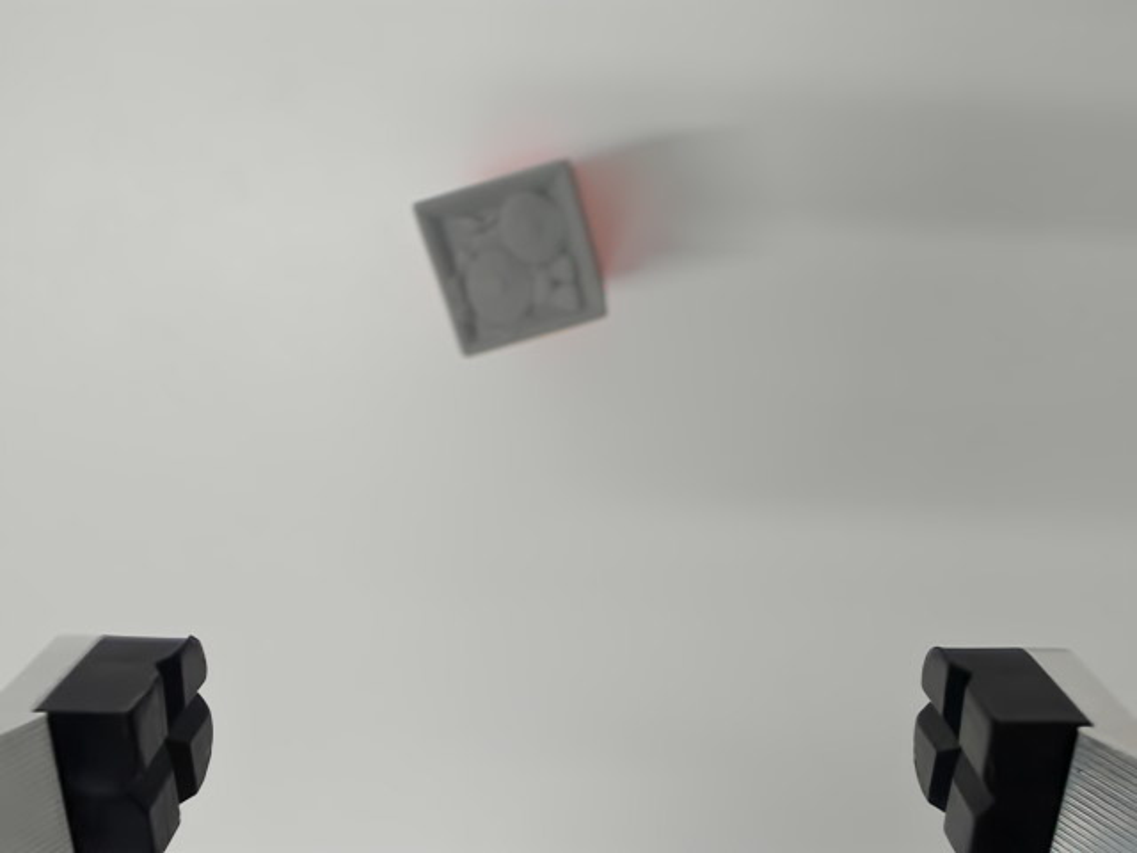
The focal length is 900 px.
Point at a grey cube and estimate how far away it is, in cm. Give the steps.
Location: (512, 255)
Edge pixels: (492, 181), (538, 337)
Span in pixels = sqrt((538 - 492)**2 + (337 - 181)**2) = 163 px
Actual span ~ 5.5 cm
Depth = focal length * actual span / span in pixels = 900 * 5.5 / 163 = 30.4 cm
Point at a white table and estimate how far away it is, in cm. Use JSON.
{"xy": [569, 534], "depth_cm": 45.3}
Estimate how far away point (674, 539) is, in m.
0.45
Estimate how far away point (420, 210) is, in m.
0.30
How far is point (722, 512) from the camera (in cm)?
44.8
